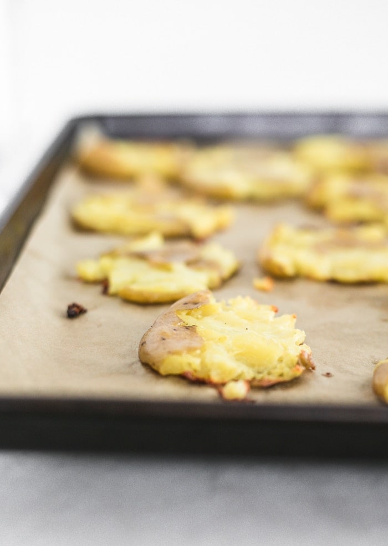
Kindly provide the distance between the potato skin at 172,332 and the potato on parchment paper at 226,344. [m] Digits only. 0.024
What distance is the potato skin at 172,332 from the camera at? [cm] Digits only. 41.8
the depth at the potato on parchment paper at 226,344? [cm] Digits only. 41.4
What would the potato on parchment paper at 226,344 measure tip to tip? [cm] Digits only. 7.0
